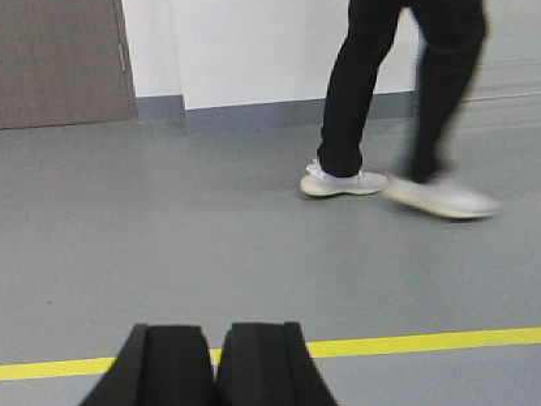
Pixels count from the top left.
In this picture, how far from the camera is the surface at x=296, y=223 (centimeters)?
Roughly 192.8 centimeters from the viewpoint.

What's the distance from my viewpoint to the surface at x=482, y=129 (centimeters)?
The depth is 252.9 centimeters.

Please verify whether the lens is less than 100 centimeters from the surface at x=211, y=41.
No.

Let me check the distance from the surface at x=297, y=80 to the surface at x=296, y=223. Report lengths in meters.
Approximately 0.880 meters.

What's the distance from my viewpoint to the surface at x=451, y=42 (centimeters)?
The depth is 166.9 centimeters.

